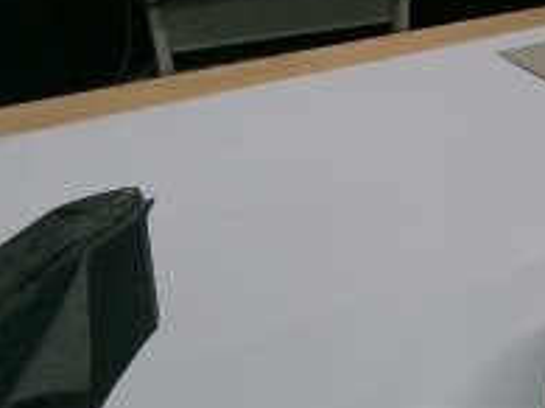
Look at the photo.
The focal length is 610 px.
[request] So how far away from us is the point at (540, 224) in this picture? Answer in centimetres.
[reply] approx. 30.9 cm
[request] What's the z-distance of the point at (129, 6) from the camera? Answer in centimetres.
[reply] approx. 177.0 cm
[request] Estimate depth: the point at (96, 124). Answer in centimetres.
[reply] approx. 45.1 cm
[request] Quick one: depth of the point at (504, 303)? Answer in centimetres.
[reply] approx. 26.8 cm
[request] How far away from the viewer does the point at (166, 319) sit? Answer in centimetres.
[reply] approx. 28.5 cm
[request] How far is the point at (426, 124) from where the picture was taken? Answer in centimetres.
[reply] approx. 41.1 cm
